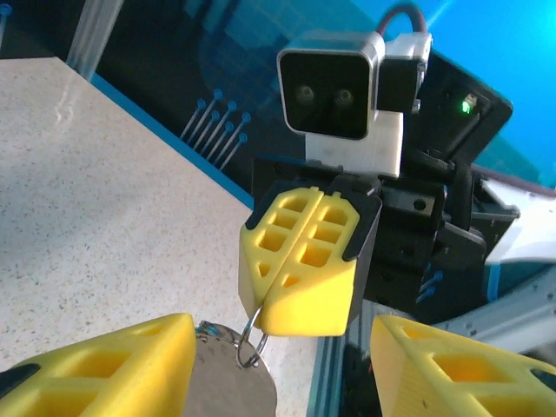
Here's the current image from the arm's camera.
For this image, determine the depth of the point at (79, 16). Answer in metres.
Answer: 0.639
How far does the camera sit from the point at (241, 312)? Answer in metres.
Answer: 0.498
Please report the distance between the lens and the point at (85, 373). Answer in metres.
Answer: 0.068
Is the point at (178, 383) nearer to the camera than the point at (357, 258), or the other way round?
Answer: point at (178, 383)
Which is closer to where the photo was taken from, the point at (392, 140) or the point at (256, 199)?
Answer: point at (392, 140)
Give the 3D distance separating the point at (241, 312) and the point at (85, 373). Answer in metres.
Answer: 0.447
